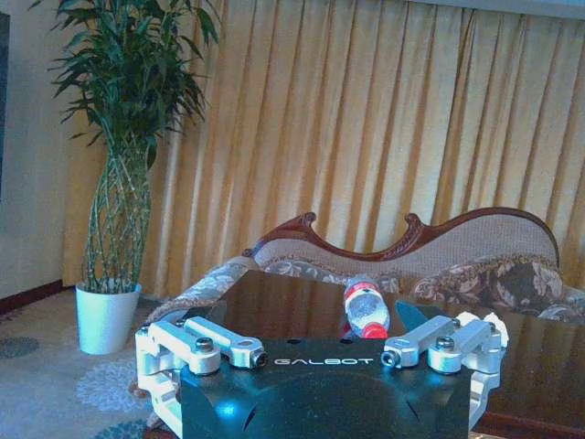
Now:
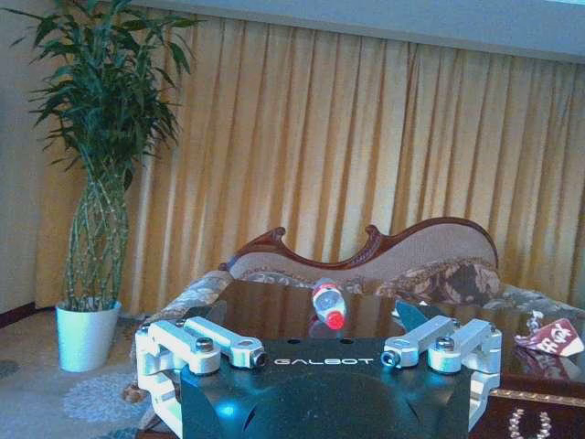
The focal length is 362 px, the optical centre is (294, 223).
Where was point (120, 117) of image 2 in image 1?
[142, 89]
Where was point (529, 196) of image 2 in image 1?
out of view
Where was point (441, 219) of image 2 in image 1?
[492, 209]
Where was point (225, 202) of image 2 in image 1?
[253, 184]
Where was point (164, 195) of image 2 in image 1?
[190, 175]
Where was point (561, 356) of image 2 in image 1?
out of view
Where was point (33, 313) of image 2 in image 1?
[59, 291]
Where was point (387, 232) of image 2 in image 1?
[428, 222]
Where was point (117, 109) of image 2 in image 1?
[139, 80]
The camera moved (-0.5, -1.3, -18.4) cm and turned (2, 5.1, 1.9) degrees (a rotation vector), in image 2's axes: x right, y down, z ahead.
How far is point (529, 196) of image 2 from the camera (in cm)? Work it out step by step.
Same point in image 1: out of view, so can't triangulate
Estimated depth ≈ 277.8 cm
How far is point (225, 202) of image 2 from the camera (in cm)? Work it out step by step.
Same point in image 1: (253, 184)
Lens distortion: small
Without the rotation = (253, 184) rotated by (-2, -5.1, -1.9) degrees = (219, 198)
Disparity in x = 219 − 225 = -6 px, too small to triangulate
Estimated depth ≈ 272.5 cm
